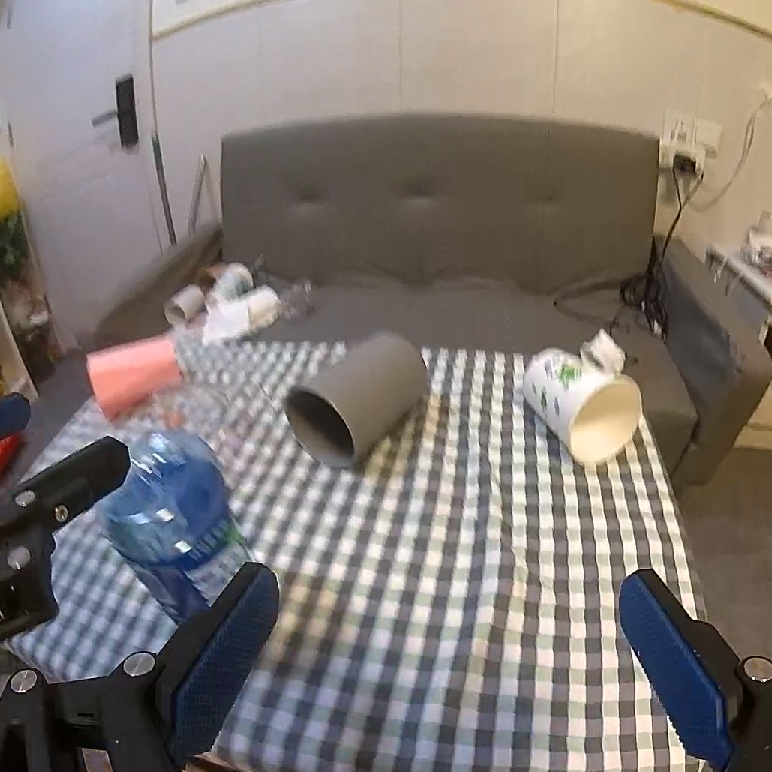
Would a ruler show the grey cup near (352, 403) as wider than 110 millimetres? no
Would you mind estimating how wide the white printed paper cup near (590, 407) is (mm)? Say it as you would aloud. sixty-one millimetres
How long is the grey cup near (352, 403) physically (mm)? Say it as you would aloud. one hundred sixteen millimetres
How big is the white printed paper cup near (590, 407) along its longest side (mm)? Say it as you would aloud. one hundred millimetres
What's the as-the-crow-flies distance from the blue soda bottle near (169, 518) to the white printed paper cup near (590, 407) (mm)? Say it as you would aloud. two hundred eighty-nine millimetres
